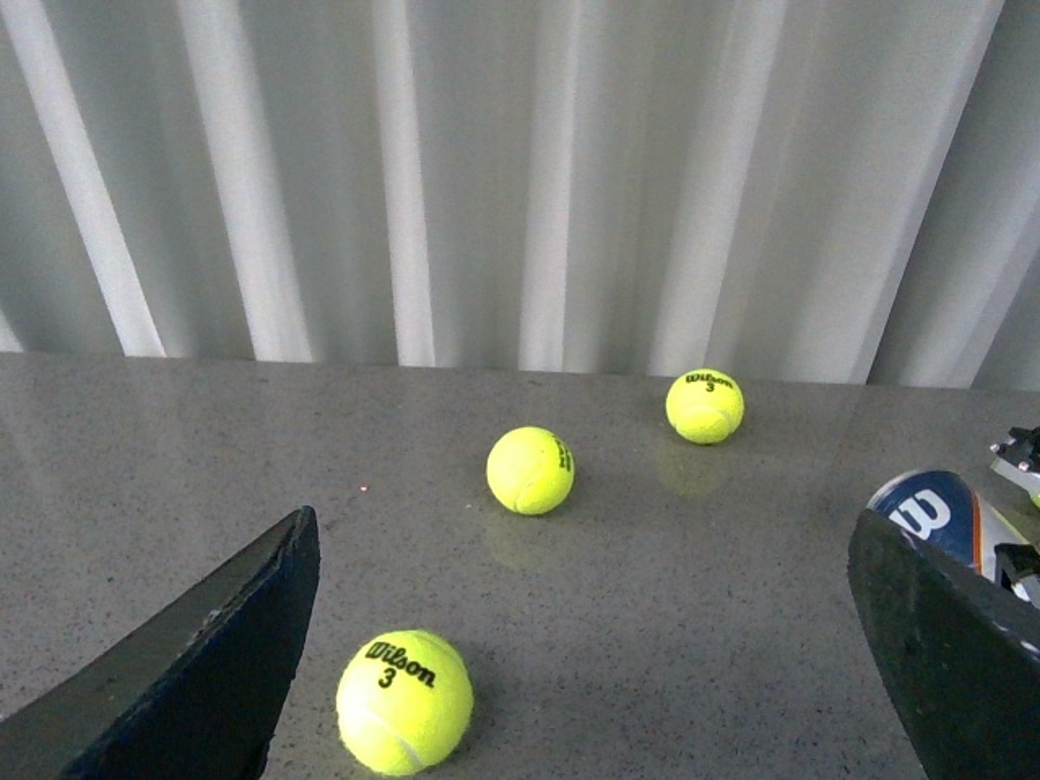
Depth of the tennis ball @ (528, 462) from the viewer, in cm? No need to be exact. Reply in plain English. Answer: The tennis ball @ (528, 462) is at a depth of 47 cm.
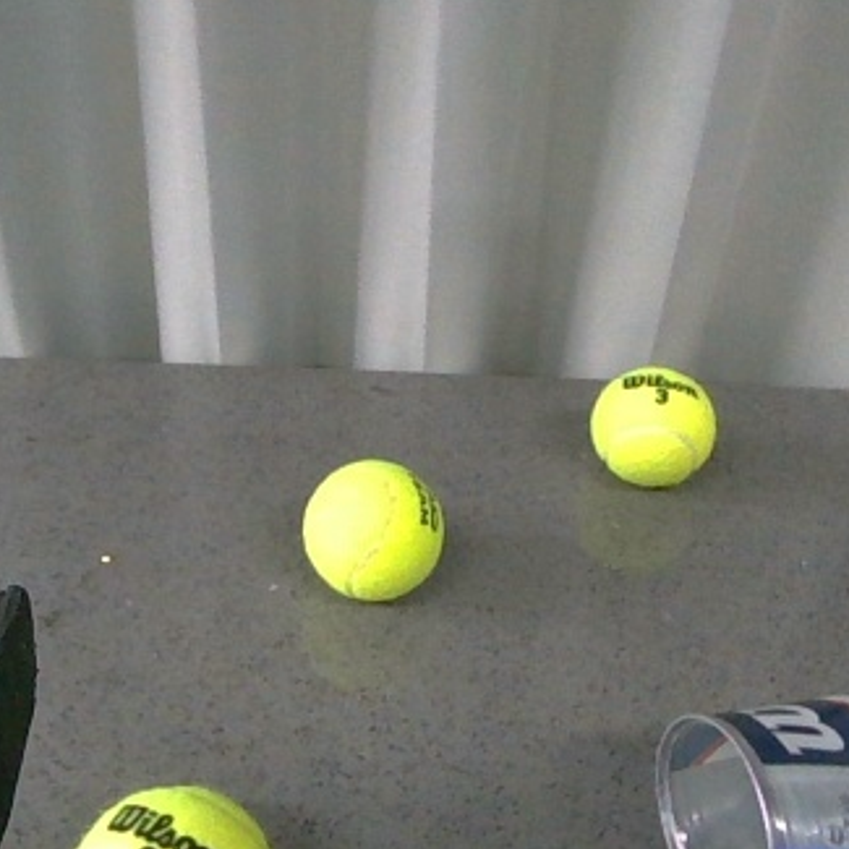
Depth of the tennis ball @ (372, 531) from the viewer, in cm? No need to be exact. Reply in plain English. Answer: The tennis ball @ (372, 531) is at a depth of 47 cm.
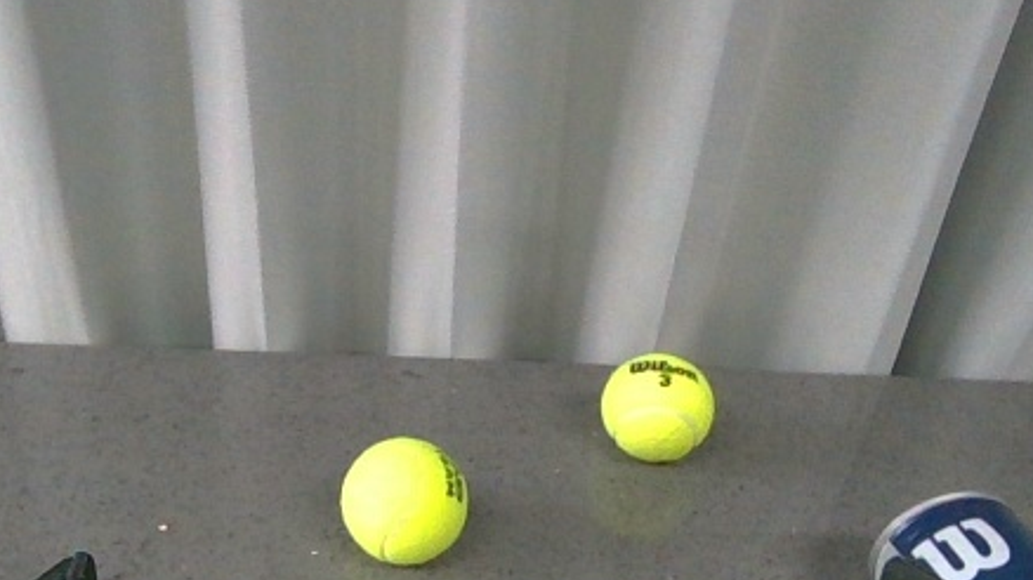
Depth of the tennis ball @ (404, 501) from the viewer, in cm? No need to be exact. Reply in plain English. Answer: The tennis ball @ (404, 501) is at a depth of 47 cm.
